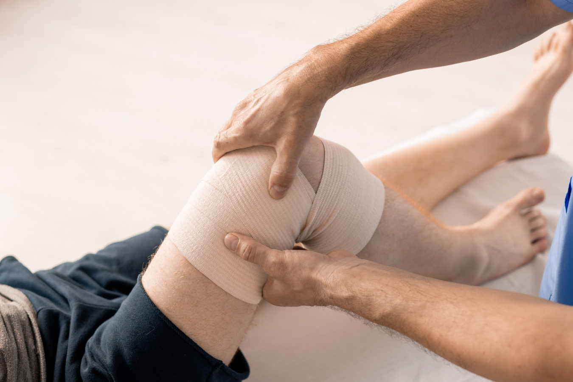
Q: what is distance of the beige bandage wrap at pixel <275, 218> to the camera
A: That's 69.6 centimetres.
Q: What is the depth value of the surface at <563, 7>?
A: Its depth is about 70.5 centimetres.
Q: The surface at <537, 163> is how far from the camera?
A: Around 102.7 centimetres.
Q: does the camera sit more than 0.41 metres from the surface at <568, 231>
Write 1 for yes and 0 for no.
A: 1
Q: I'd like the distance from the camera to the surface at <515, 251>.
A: Roughly 89.1 centimetres.
